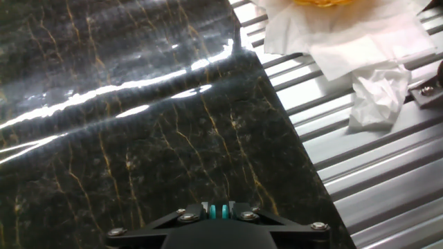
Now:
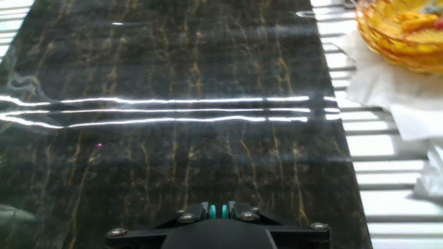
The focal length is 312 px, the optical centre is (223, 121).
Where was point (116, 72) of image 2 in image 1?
[7, 94]
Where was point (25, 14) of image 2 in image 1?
out of view
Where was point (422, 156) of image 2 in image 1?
[348, 90]
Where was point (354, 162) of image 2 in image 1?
[290, 116]
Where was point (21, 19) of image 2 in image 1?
out of view
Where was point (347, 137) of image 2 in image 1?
[277, 92]
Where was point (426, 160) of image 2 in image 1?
[353, 92]
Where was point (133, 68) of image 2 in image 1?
[26, 82]
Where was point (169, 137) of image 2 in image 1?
[98, 153]
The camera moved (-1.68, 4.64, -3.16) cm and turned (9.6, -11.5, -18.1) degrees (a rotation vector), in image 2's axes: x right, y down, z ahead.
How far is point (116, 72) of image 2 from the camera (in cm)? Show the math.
Same point in image 1: (7, 94)
Lens distortion: small
Corrected for the turn = (7, 94) rotated by (-9.6, 11.5, 18.1) degrees = (100, 97)
Parallax in y = 97 − 72 = 25 px
Pixels from centre = 97 − 121 = -24 px
Depth = (focal length × move down − pixels from centre × move ahead) ÷ parallax = (312 × 4.64 − (-24) × (-3.16)) ÷ 25 = (1447.68 − 75.84) ÷ 25 = 1371.84 ÷ 25 = 54.9 cm
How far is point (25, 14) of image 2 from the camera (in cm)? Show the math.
Same point in image 1: out of view, so can't triangulate
Depth ≈ 68.3 cm
